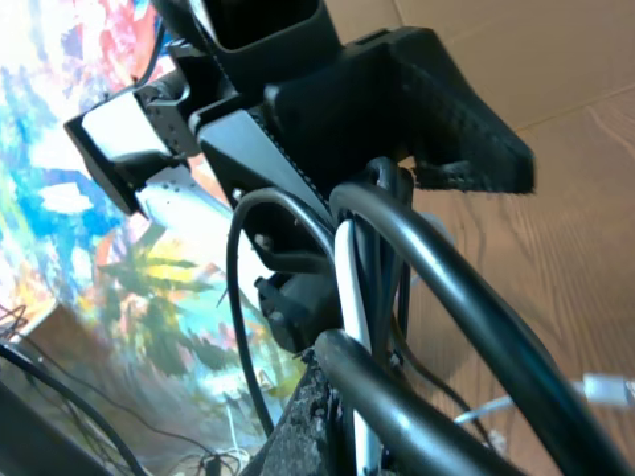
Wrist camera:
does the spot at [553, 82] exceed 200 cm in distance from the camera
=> no
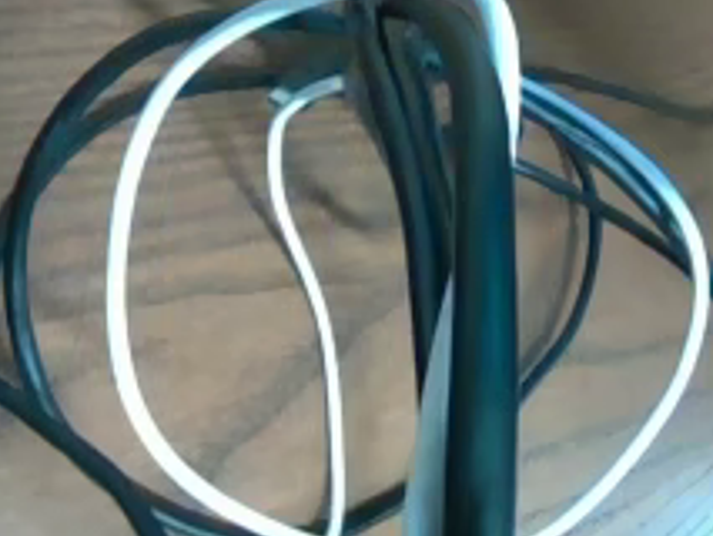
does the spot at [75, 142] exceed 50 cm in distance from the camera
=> no
